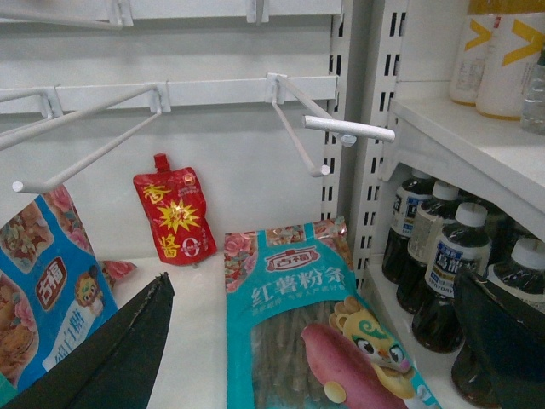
State the lateral offset of the teal sweet-potato pouch at (309, 347) with respect to the gripper tips.
Answer: right: 2.3 cm
How far into the scene is the white shelf board at (472, 151), counting from the camera?
Answer: approx. 30.3 cm
is the dark cola bottle at (462, 244) left of the jaws
Write 1 for yes and 0 for no.
Answer: 0
Is the tool tip left of the white shelf board at (472, 151)? Write 1 for yes and 0 for no.
Answer: 1
